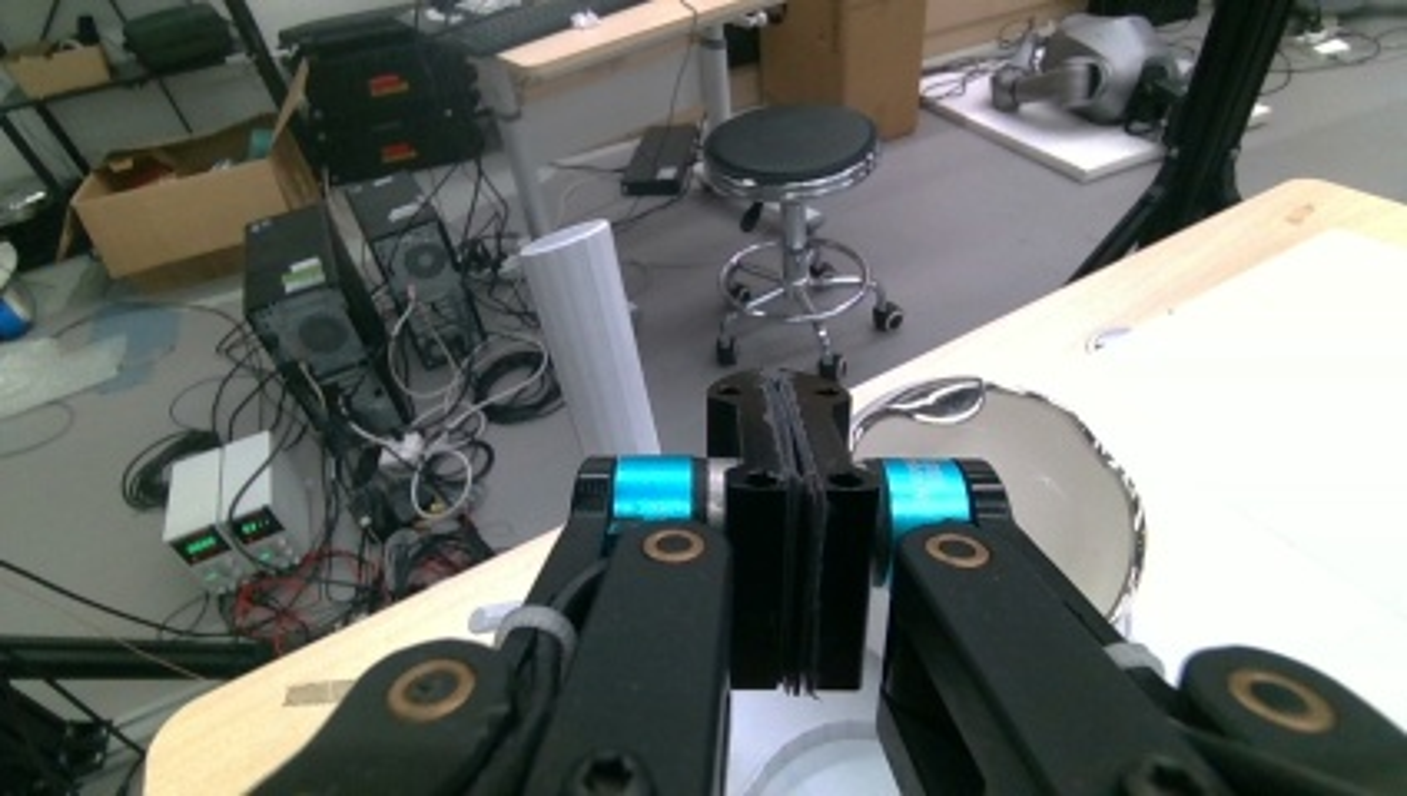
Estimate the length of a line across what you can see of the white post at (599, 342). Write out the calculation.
Actual span ≈ 1.9 cm
Edge pixels: (551, 355), (631, 334)
Span in the image = √((631 - 551)² + (355 - 334)²) = 83 px
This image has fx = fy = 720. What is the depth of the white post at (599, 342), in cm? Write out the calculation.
Distance = focal length · actual span / span in the image = 720 · 1.9 / 83 = 16.5 cm
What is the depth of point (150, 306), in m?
2.052
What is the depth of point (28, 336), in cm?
198.7
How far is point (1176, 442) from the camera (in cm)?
42.9
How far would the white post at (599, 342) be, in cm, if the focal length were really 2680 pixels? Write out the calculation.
Distance = focal length · actual span / span in the image = 2680 · 1.9 / 83 = 61.3 cm
